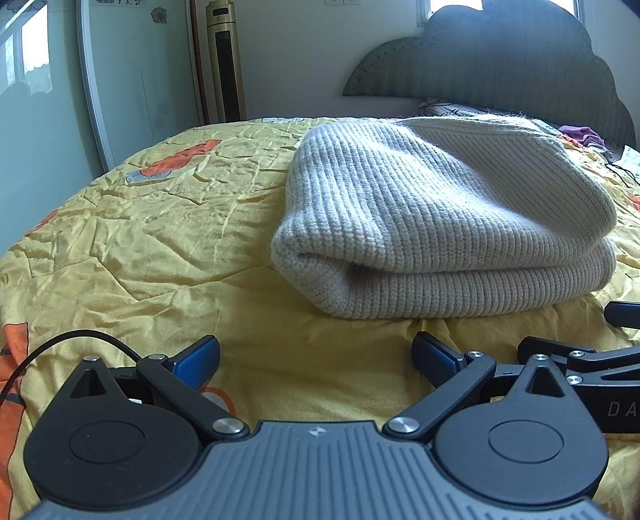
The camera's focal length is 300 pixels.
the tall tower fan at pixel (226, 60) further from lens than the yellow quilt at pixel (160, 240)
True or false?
true
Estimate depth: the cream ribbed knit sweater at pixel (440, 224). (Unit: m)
0.120 m
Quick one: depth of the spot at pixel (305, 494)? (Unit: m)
0.042 m
